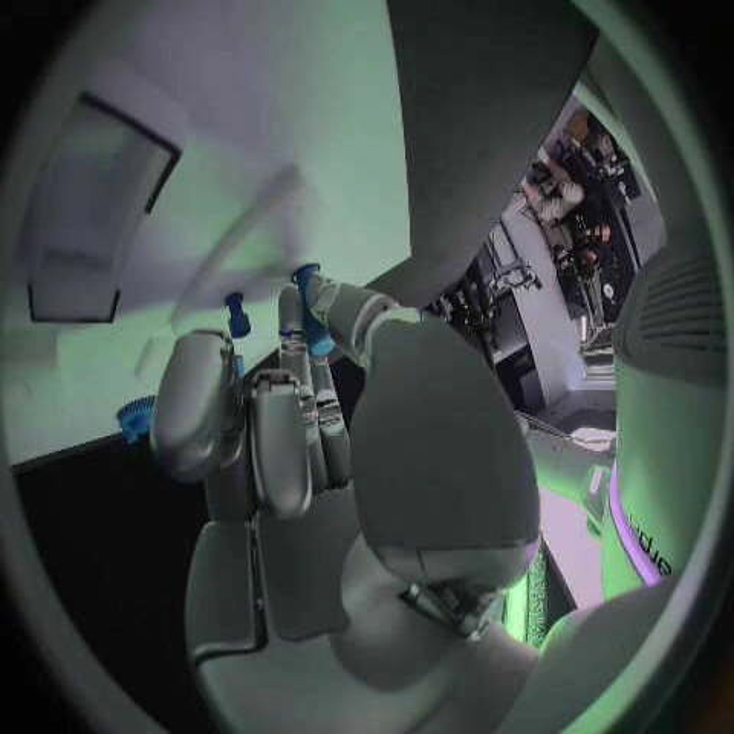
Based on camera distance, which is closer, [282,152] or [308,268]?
[282,152]

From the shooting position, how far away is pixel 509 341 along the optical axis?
4.435 feet

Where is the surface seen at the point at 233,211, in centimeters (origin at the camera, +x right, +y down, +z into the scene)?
(-5.6, -5.3, 7.0)

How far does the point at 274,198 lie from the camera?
3.03 inches

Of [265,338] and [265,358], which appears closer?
[265,338]

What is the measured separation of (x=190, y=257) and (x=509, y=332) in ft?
5.85

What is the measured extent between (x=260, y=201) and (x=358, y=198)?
5.7cm

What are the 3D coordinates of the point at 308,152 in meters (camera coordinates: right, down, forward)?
(-0.023, -0.071, 0.067)

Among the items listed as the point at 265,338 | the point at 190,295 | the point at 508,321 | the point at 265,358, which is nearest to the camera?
the point at 190,295

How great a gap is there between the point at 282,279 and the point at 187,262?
6.6 cm

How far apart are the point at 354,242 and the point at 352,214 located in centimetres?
2.8

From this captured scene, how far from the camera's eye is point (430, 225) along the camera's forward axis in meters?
0.18

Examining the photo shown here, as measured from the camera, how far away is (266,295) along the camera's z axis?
0.14m

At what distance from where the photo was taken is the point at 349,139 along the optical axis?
7.0 cm

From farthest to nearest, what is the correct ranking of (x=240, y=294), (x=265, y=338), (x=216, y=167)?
(x=265, y=338) > (x=240, y=294) > (x=216, y=167)

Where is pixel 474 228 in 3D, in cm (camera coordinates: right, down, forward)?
(15.3, -14.9, 23.5)

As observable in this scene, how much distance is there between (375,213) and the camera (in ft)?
0.41

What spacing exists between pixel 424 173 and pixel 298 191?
86mm

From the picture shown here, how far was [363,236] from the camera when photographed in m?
0.14

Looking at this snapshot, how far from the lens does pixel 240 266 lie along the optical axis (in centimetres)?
9.9

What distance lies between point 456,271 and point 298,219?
399 mm

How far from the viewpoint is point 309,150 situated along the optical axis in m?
0.07

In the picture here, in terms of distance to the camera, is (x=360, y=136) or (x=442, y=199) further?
(x=442, y=199)
